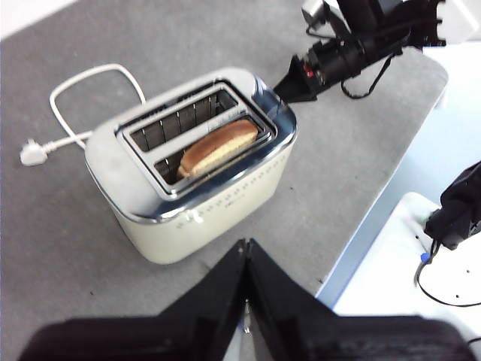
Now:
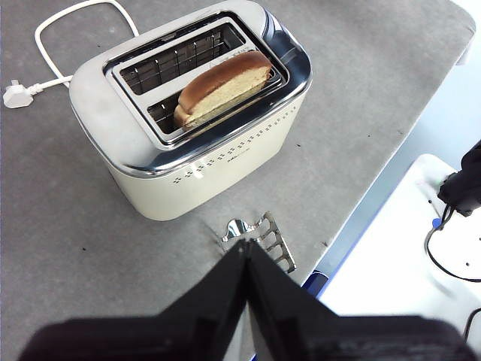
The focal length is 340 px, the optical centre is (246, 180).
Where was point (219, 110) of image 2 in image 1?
[216, 163]
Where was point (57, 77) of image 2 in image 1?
[69, 136]
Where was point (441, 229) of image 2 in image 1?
[430, 262]
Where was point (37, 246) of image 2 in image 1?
[48, 293]
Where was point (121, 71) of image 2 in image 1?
[131, 134]
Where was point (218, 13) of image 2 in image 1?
[214, 81]
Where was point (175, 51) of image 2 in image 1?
[177, 113]
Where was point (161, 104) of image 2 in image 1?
[166, 159]
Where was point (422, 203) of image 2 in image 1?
[410, 239]
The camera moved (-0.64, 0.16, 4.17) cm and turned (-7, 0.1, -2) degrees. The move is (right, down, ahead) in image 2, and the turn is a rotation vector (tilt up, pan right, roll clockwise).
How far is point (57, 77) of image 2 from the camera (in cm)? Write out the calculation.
In image 1: (69, 136)
Lens distortion: small
With the camera's turn undone = (69, 136) rotated by (7, -0.1, 2) degrees = (66, 86)
Parallax in x = 66 - 57 = 9 px, too small to triangulate
Estimated depth: about 53.8 cm
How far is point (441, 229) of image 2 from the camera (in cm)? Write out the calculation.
In image 1: (430, 262)
Lens distortion: small
With the camera's turn undone = (430, 262) rotated by (7, -0.1, 2) degrees = (423, 225)
Parallax in x = 423 - 441 = -18 px
Pixels from centre = 423 - 246 = 177 px
Depth = (focal length * move right - pixels from centre * move ahead) / parallax = (340 * (-0.64) - 177 * 4.17) / (-18) = (-217.6 - 738.09) / (-18) = -955.69 / (-18) = 53.1 cm
